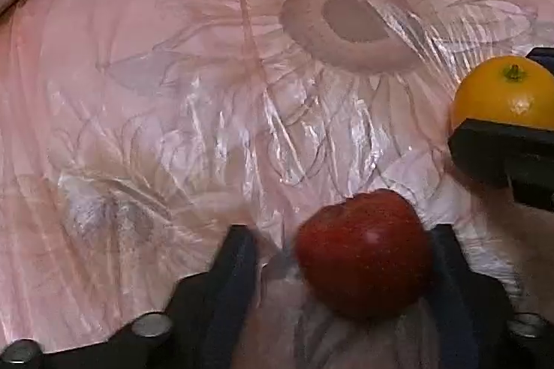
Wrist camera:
Which direction, right or left, would a robot push the orange located at (519, 91) to get it to the red apple?
Answer:
Left
The orange located at (519, 91) remains still. In the picture, must the red apple travel down or up to get to it?
Answer:
Up
Does the width of the red apple exceed 1.5 cm?
Answer:
Yes
